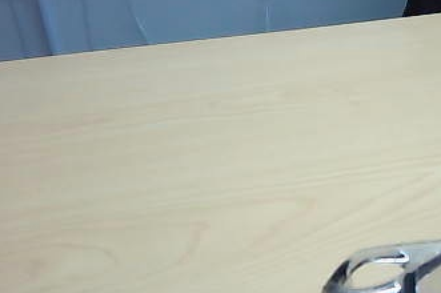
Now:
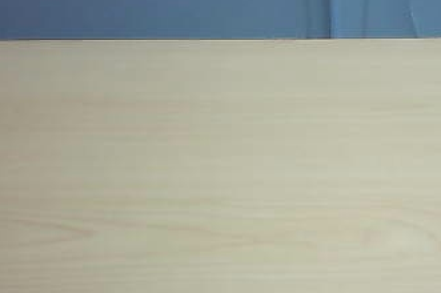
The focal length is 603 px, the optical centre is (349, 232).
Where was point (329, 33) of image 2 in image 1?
[50, 52]
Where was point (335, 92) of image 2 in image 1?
[8, 119]
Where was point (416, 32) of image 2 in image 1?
[148, 42]
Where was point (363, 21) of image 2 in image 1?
[86, 36]
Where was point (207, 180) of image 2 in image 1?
out of view
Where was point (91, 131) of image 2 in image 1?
out of view
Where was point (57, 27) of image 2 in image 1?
out of view
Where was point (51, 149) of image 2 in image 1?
out of view
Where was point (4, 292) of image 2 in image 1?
out of view
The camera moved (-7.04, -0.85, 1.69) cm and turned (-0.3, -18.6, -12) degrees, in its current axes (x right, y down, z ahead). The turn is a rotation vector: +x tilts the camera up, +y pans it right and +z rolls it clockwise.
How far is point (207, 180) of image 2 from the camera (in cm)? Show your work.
In image 1: out of view, so can't triangulate
Depth by eye: about 42.5 cm
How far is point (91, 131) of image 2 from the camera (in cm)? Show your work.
In image 1: out of view, so can't triangulate
Depth by eye: about 49.1 cm
